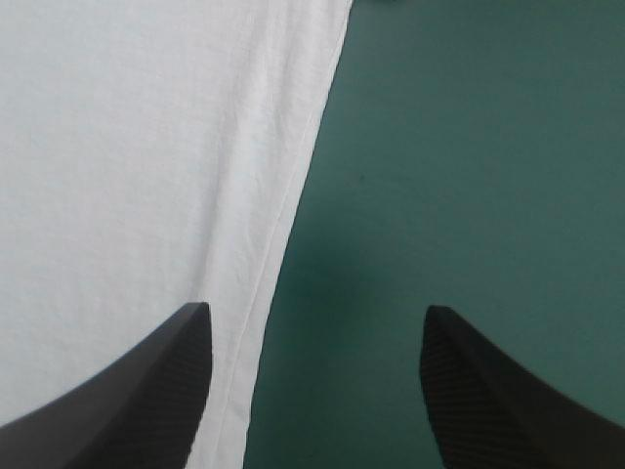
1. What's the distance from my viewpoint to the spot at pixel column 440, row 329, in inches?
4.1 in.
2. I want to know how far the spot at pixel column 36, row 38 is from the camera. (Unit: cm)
27.4 cm.
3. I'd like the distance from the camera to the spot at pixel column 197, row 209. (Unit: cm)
27.3 cm.
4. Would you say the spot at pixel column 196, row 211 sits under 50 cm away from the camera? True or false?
True.
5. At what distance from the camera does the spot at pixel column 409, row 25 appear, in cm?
28.0 cm.
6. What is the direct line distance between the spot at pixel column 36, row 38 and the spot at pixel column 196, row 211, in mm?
132 mm.
